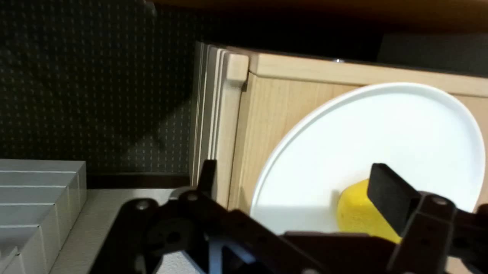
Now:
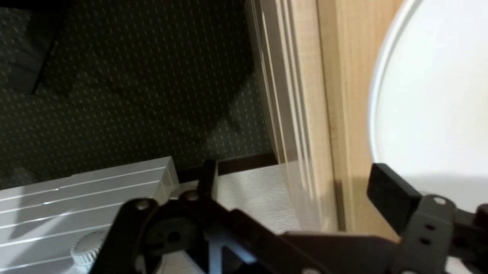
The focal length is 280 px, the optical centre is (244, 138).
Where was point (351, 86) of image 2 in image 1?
[245, 172]
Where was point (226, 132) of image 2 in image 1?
[149, 147]
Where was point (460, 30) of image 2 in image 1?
[317, 153]
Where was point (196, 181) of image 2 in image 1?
[106, 190]
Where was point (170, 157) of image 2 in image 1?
[83, 162]
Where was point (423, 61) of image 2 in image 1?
[293, 167]
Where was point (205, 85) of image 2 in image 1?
[140, 99]
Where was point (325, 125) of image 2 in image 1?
[225, 189]
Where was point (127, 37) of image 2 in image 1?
[70, 30]
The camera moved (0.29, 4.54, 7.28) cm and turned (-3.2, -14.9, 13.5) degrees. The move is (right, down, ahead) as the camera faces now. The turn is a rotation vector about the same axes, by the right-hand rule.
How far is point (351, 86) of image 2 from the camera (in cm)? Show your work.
Match in image 1: (245, 172)
Lens distortion: small
With the camera's turn undone = (245, 172) rotated by (3.2, 14.9, -13.5) degrees = (325, 147)
Disparity in y = 147 - 86 = 61 px
Pixels from centre = 147 - 138 = 9 px
Depth = (focal length * move down - pixels from centre * move ahead) / disparity = (280 * 4.54 - 9 * 7.28) / 61 = (1271.2 - 65.52) / 61 = 1205.68 / 61 = 19.8 cm
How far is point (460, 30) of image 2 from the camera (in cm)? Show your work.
Match in image 1: (317, 153)
Lens distortion: small
With the camera's turn undone = (317, 153) rotated by (3.2, 14.9, -13.5) degrees = (402, 110)
Disparity in y = 110 - 30 = 80 px
Pixels from centre = 110 - 138 = -28 px
Depth = (focal length * move down - pixels from centre * move ahead) / disparity = (280 * 4.54 - (-28) * 7.28) / 80 = (1271.2 - (-203.84)) / 80 = 1475.04 / 80 = 18.4 cm
